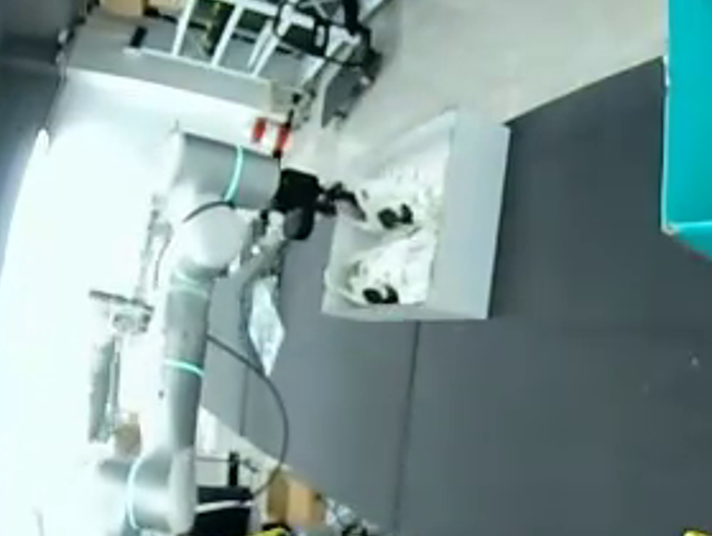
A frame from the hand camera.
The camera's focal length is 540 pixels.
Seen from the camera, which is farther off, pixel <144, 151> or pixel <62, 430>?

pixel <144, 151>

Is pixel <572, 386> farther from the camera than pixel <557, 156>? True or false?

false

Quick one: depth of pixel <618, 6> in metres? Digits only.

1.70

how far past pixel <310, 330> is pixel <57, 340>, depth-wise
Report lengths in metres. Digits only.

2.96

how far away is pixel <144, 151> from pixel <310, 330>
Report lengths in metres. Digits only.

4.34

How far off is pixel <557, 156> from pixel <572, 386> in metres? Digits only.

0.30

